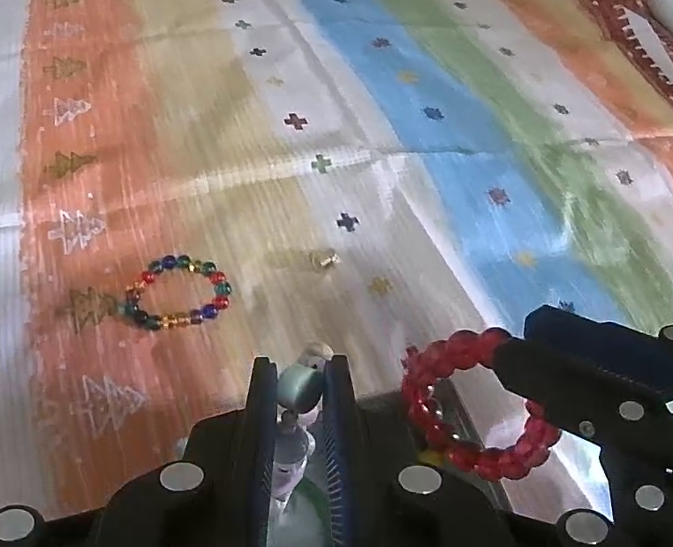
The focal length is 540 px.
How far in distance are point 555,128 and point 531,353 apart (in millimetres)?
466

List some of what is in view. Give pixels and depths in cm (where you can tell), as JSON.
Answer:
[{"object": "striped cloth", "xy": [466, 121], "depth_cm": 50.3}, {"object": "multicolored bracelet", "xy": [184, 295]}]

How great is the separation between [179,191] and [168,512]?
0.338 meters

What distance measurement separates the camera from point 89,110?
41.2 centimetres

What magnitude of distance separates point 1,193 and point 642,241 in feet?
1.819

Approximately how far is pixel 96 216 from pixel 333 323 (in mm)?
182

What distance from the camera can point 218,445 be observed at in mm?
90

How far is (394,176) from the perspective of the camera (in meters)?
0.429

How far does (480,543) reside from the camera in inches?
2.63

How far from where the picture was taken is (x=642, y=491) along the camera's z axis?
0.317ft

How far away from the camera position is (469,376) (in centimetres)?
32.9

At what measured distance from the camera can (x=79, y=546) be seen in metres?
0.068

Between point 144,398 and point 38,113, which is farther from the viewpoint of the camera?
point 38,113

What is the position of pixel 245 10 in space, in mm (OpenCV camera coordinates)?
(-99, -294, 551)

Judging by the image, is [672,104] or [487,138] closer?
[487,138]

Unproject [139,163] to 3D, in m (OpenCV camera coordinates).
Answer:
(-0.150, -0.084, 0.391)

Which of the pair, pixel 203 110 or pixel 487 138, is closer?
pixel 203 110

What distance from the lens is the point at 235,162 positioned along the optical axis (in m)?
0.406
